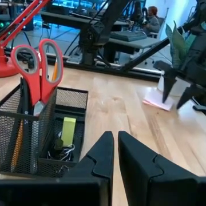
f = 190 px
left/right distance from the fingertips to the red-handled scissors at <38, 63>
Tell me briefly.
Roughly 94mm to the left for the red-handled scissors at <38, 63>.
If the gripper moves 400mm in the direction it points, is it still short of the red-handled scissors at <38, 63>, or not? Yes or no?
No.
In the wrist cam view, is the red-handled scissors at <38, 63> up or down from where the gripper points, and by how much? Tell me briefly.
Should be 21mm up.
